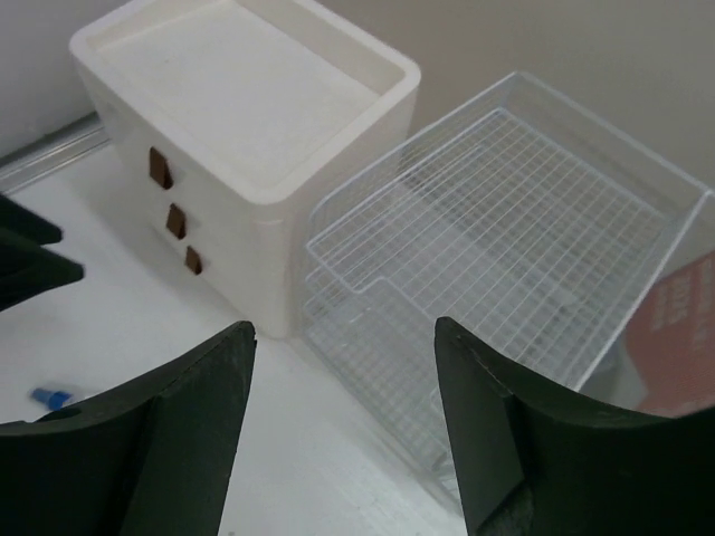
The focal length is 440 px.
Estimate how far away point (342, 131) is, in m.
0.35
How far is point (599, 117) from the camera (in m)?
0.44
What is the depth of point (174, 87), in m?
0.39
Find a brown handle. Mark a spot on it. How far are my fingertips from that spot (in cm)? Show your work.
Where the fingertips would meet: at (344, 328), depth ≈ 14.9 cm
Brown handle: at (160, 172), depth ≈ 38.7 cm
Ahead = object depth - fingertip depth = 38.7 - 14.9 = 23.8 cm
Right of the fingertips ≈ -17.1 cm
Down from the fingertips ≈ -10.6 cm
Distance = sqrt(ahead^2 + right^2 + down^2) = sqrt(23.8^2 + (-17.1)^2 + (-10.6)^2) = 31.2 cm
